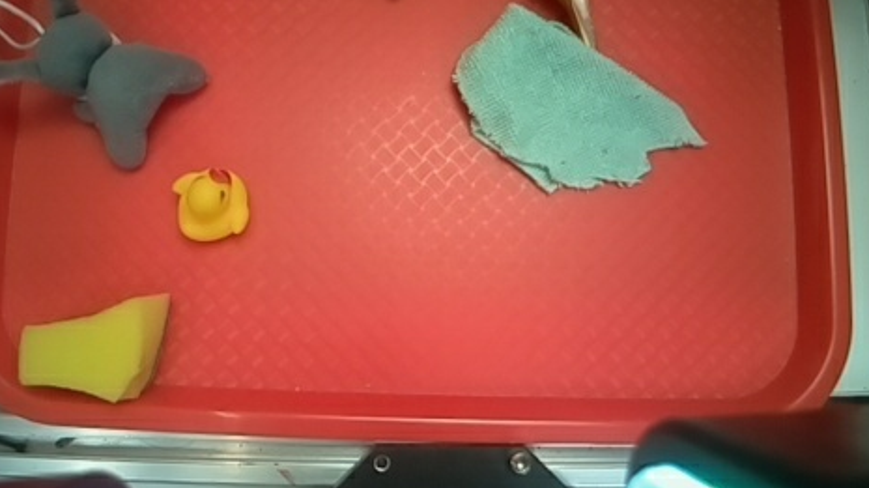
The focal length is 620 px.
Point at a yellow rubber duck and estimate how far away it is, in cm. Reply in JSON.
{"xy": [210, 204], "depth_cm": 26.2}
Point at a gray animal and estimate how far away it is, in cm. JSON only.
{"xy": [101, 77], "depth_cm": 25.5}
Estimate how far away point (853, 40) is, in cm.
29.7
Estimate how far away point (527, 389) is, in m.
0.277
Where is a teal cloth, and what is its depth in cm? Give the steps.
Location: (563, 100)
Edge pixels: (468, 49), (647, 171)
Apparent size = sqrt((647 - 468)^2 + (171 - 49)^2) = 217 px
Actual size: about 10.1 cm
Distance = focal length * actual size / apparent size = 620 * 10.1 / 217 = 28.9 cm
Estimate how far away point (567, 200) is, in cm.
28.5
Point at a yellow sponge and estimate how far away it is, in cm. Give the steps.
Location: (94, 348)
Edge pixels: (19, 348), (159, 348)
Apparent size = 159 - 19 = 140 px
Actual size: about 6.1 cm
Distance = focal length * actual size / apparent size = 620 * 6.1 / 140 = 27.0 cm
